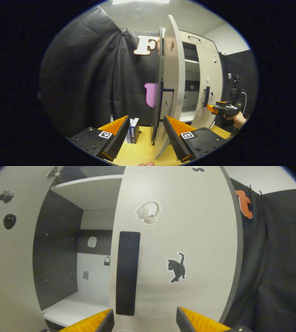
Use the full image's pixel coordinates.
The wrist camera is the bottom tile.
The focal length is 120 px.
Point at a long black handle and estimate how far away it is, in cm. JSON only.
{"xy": [127, 272], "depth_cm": 16.1}
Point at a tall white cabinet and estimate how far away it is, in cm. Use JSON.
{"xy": [82, 197], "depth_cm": 34.3}
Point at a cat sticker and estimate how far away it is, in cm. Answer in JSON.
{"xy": [177, 267], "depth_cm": 19.7}
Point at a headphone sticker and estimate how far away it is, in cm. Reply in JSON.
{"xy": [147, 211], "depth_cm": 19.1}
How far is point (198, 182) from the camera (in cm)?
18.5
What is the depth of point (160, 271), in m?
0.20
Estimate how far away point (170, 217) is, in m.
0.19
